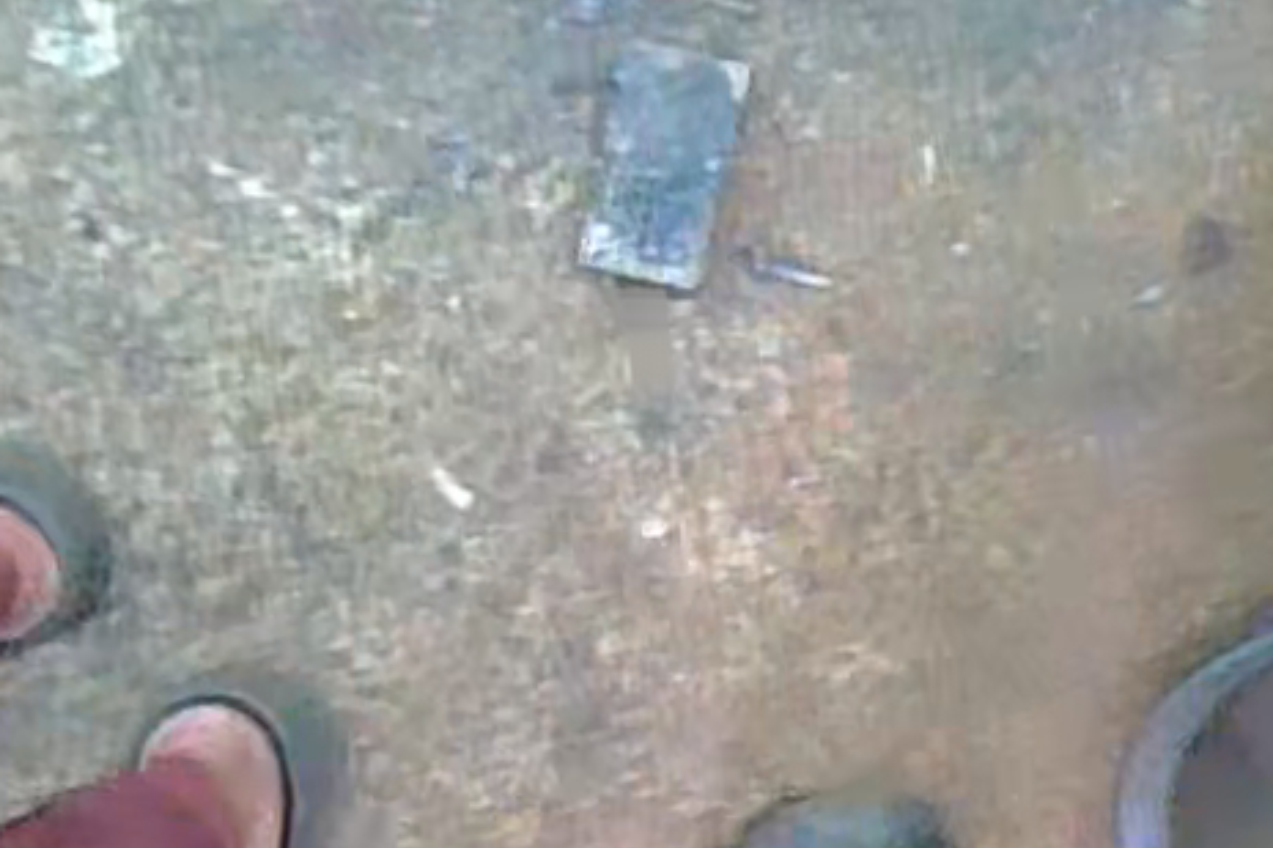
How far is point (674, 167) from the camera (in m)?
0.76
